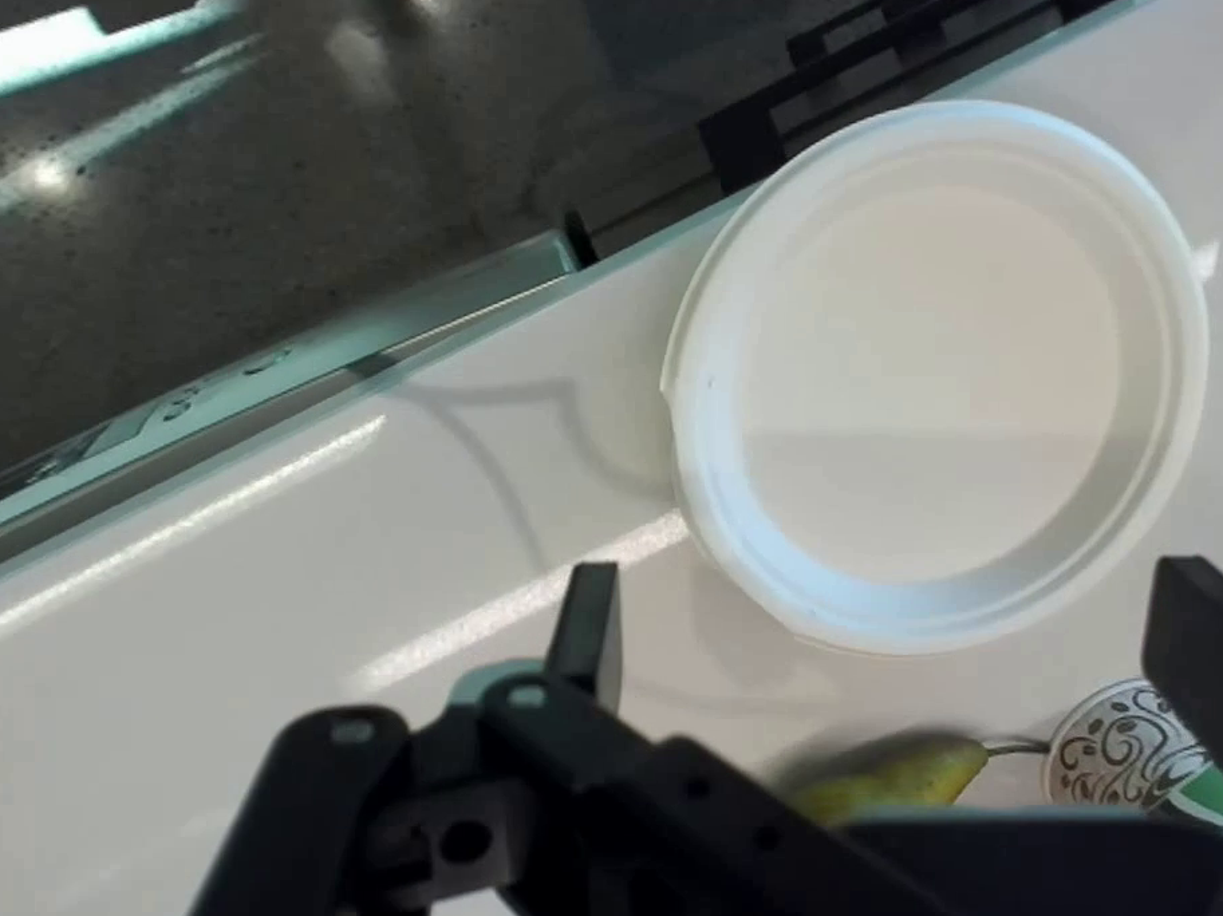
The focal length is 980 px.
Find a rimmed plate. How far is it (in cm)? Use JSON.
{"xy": [934, 394], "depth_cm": 40.1}
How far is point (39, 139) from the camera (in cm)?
107.0
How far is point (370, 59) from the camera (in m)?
1.11
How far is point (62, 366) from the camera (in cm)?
114.5
